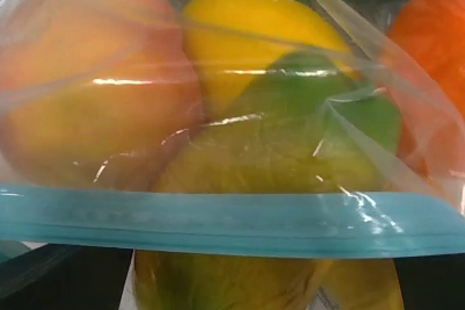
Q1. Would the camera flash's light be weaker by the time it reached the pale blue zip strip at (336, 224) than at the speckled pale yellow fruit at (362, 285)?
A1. no

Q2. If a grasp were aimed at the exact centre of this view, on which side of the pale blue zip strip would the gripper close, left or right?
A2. left

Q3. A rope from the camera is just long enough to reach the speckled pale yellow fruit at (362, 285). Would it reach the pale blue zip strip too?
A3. yes

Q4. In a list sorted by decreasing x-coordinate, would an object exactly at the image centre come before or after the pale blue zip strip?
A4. after

